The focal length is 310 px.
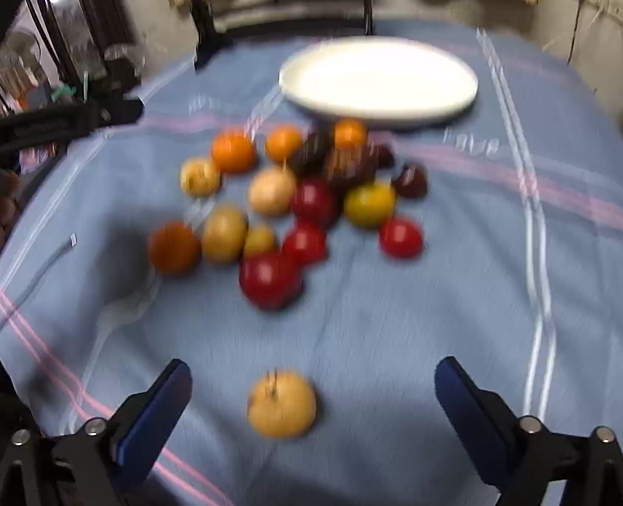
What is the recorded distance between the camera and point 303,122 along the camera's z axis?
0.363 m

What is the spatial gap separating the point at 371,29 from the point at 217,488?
0.647 meters

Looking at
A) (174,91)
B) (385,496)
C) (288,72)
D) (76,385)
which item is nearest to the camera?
(385,496)

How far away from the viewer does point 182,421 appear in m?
0.178

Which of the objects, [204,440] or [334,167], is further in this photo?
[334,167]

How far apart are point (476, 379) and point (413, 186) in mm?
156

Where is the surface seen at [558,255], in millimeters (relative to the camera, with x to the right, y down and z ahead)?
(203, -3, 194)

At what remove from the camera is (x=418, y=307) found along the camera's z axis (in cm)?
20.0

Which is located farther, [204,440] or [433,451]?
[204,440]

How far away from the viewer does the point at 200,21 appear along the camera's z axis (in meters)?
0.478

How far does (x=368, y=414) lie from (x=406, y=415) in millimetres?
23

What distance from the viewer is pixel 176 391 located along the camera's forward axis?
90 mm

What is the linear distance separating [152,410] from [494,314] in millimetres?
206

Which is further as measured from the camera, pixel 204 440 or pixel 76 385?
pixel 76 385

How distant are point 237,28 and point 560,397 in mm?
725

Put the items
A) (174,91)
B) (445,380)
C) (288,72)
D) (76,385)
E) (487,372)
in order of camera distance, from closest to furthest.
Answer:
(445,380) → (487,372) → (76,385) → (288,72) → (174,91)

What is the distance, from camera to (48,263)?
0.331 m

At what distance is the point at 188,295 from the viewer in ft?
0.808

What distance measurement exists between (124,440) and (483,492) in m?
0.184

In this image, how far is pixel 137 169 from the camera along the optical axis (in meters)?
0.399

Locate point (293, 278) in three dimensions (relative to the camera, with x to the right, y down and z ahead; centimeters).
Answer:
(-1.2, 1.6, 20.2)

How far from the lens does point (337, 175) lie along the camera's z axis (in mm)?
227

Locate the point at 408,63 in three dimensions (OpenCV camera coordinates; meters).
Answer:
(0.149, -0.299, 0.399)
